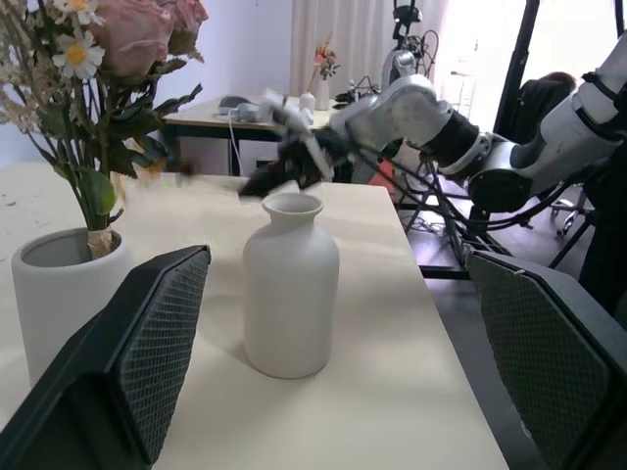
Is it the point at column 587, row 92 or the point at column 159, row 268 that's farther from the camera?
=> the point at column 587, row 92
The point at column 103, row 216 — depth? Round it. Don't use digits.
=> twenty-four centimetres
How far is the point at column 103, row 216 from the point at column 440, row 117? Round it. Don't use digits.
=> thirty-four centimetres
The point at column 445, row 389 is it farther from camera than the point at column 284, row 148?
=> no
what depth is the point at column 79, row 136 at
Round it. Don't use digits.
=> twenty-one centimetres
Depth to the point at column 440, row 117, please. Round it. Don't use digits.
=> forty-one centimetres
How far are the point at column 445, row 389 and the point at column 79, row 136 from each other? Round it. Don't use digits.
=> thirty-two centimetres
